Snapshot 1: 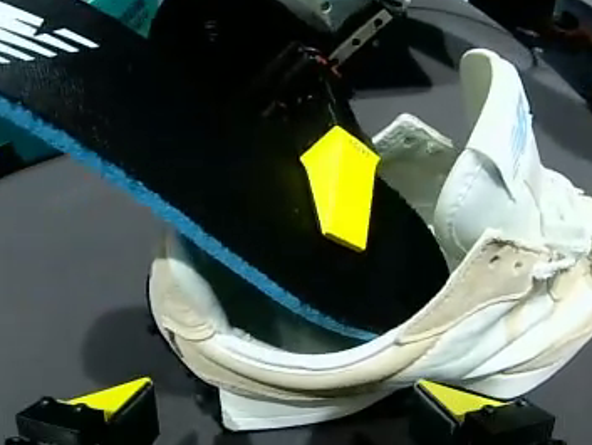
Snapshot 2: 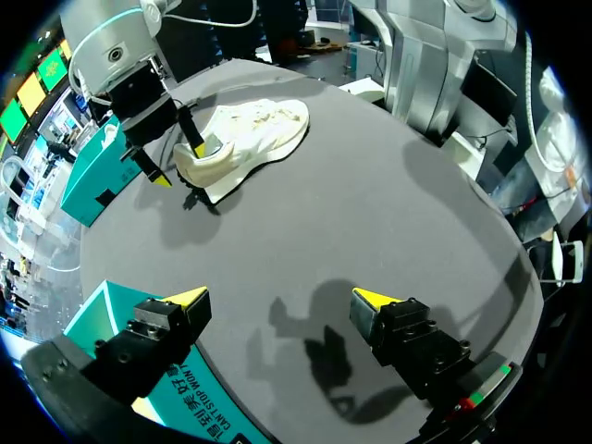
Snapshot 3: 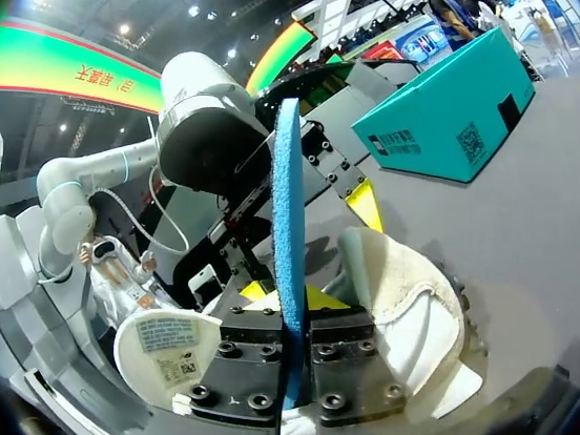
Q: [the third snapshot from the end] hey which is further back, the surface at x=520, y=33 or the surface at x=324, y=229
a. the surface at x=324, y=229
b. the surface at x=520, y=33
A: b. the surface at x=520, y=33
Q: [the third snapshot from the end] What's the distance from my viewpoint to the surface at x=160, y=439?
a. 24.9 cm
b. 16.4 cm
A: b. 16.4 cm
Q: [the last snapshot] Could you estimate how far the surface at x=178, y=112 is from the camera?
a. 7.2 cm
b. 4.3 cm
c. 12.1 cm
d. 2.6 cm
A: c. 12.1 cm
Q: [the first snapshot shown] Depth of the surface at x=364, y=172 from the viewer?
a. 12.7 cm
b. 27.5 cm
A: a. 12.7 cm
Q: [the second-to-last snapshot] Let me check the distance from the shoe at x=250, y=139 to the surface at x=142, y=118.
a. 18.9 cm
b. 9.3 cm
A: a. 18.9 cm
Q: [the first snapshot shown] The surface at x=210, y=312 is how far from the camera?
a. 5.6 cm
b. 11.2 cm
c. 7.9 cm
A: b. 11.2 cm
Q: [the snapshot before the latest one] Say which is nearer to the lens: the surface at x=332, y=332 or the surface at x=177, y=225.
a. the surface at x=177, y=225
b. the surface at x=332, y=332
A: b. the surface at x=332, y=332
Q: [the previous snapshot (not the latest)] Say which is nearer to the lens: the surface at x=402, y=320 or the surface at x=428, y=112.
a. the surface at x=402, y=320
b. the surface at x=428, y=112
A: a. the surface at x=402, y=320
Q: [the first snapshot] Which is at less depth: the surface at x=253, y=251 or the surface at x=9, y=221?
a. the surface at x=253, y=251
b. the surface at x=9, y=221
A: a. the surface at x=253, y=251
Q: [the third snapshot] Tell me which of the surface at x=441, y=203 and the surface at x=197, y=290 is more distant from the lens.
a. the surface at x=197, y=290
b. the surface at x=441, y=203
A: a. the surface at x=197, y=290
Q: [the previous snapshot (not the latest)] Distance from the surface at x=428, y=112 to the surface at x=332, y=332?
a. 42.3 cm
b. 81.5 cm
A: b. 81.5 cm
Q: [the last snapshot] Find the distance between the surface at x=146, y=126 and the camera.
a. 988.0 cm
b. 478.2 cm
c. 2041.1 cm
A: b. 478.2 cm
